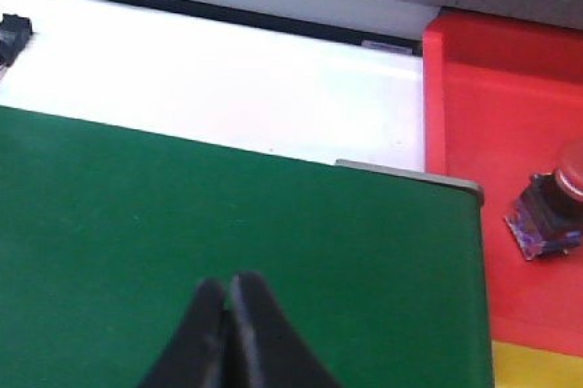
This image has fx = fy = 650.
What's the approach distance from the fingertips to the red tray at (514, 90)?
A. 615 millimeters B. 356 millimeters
B

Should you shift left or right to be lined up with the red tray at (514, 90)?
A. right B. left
A

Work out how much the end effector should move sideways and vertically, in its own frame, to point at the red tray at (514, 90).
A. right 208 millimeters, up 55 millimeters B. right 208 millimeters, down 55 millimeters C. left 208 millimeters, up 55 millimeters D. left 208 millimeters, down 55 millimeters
B

